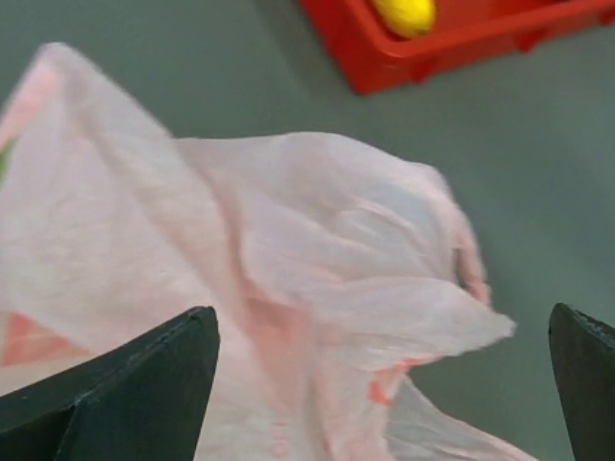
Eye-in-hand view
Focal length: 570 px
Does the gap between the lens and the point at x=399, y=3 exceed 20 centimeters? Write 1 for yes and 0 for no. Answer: 1
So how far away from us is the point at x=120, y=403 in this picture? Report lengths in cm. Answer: 9.9 centimeters
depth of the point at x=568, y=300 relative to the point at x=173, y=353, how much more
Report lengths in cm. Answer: 35.1 centimeters
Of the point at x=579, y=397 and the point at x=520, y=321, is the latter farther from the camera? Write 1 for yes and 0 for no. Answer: 1
